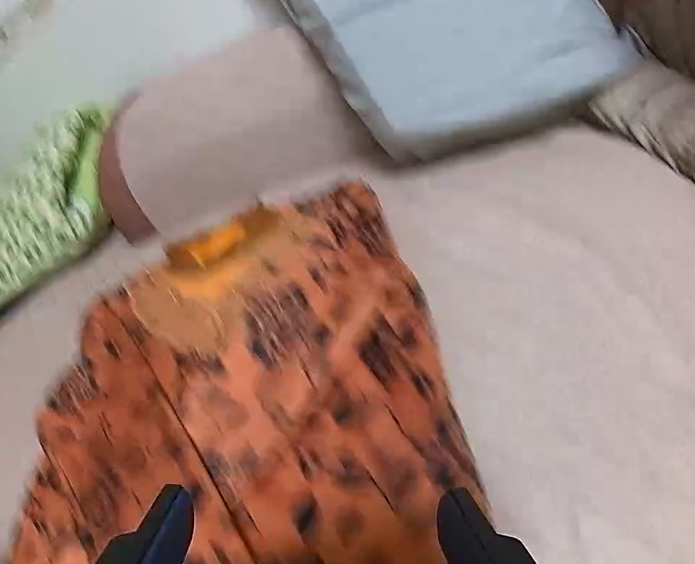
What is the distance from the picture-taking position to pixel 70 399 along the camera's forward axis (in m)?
0.442

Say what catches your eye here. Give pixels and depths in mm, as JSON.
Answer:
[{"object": "bolster", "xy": [228, 122], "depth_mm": 727}, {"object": "green pillow", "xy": [33, 232], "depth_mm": 751}]

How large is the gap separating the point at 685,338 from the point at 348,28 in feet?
1.793

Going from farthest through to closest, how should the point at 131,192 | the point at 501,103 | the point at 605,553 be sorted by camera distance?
the point at 131,192, the point at 501,103, the point at 605,553

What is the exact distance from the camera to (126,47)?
0.881 metres

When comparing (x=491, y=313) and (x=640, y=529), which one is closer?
(x=640, y=529)

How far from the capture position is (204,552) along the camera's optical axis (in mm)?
270

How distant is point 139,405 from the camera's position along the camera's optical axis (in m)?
0.406

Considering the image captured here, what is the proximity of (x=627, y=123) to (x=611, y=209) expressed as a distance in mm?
166

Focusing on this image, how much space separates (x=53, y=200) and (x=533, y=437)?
0.890m

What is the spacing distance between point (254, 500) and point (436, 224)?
356mm

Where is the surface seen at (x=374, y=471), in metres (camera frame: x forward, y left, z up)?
(0.284, -0.020, -0.127)

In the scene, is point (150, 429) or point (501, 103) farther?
point (501, 103)

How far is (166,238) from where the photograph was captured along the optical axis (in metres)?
0.784

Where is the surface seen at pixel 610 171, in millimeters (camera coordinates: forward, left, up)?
(481, -325, 153)

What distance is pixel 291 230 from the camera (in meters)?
0.516

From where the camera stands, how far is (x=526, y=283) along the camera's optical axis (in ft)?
1.317

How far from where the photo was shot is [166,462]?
0.342 m
